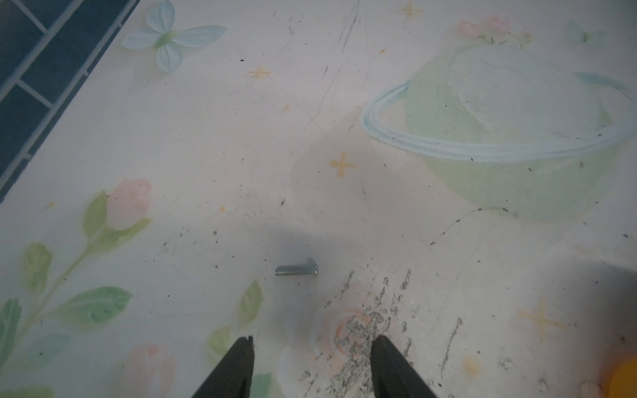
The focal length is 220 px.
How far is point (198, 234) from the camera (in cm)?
18.4
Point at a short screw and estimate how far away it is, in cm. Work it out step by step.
Pixel: (296, 270)
Opposite edges: (277, 267), (318, 266)
Size in the image = √((318 − 277)² + (267 − 266)²) = 41 px
True size ≈ 3.2 cm
Distance = focal length × true size / size in the image = 220 × 3.2 / 41 = 17.2 cm
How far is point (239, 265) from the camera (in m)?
0.18
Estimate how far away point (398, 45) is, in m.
0.25
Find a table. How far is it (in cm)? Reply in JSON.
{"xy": [206, 155], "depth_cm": 20.8}
